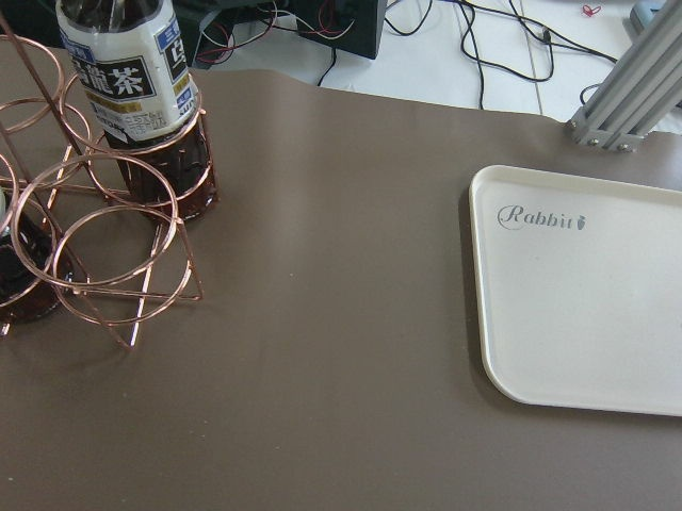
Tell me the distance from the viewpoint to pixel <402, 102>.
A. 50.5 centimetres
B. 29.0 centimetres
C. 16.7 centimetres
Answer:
A
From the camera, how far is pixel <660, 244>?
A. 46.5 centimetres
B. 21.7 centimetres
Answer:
A
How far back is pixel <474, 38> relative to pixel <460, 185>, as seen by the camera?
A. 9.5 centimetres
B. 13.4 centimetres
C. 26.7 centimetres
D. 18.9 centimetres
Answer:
C
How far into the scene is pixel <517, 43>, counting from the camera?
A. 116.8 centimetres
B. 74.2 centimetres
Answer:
B
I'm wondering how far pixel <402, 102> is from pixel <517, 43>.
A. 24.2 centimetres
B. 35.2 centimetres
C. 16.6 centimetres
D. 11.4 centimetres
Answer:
B
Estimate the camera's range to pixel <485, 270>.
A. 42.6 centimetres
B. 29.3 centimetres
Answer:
A
